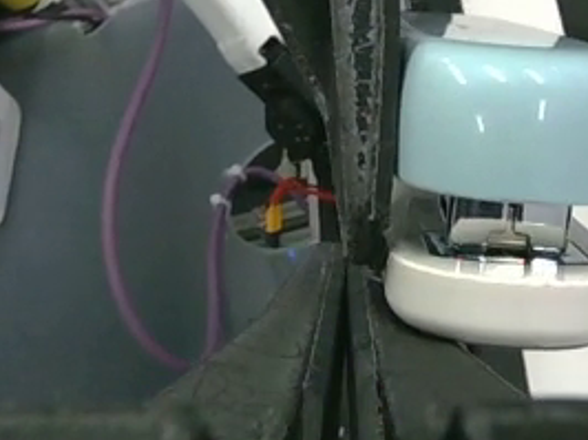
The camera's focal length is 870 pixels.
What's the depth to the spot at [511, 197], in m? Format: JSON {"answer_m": 0.093}
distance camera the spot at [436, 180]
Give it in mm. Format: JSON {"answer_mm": 95}
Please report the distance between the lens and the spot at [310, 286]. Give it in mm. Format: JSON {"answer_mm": 121}
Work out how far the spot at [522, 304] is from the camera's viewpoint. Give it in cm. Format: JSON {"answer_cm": 9.4}
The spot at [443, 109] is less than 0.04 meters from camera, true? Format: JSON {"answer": false}
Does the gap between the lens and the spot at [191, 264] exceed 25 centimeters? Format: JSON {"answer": true}
